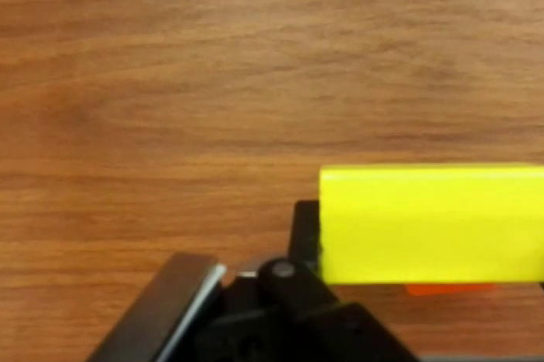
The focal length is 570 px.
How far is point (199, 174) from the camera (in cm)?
21.7
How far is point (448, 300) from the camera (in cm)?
21.1
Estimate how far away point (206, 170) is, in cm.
21.7
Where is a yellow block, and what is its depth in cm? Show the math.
Pixel: (425, 224)
Edges: (440, 165), (441, 283)
Apparent size = √((441 - 440)² + (283 - 165)²) = 118 px
Physical size ≈ 3.0 cm
Distance from the camera = focal length × physical size / apparent size = 570 × 3.0 / 118 = 14.5 cm
